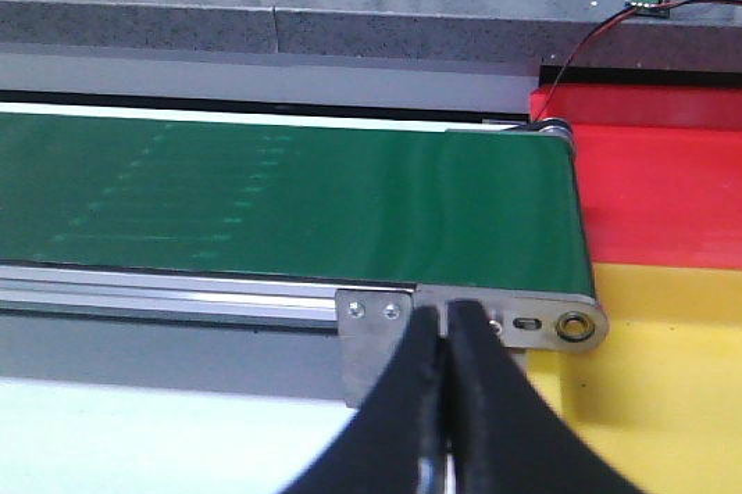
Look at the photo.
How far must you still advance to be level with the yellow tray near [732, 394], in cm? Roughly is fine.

17 centimetres more.

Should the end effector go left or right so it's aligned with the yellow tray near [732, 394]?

Right, no doubt.

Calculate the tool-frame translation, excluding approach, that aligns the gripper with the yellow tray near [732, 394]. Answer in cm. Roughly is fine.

It's 13 centimetres to the right and 14 centimetres down.

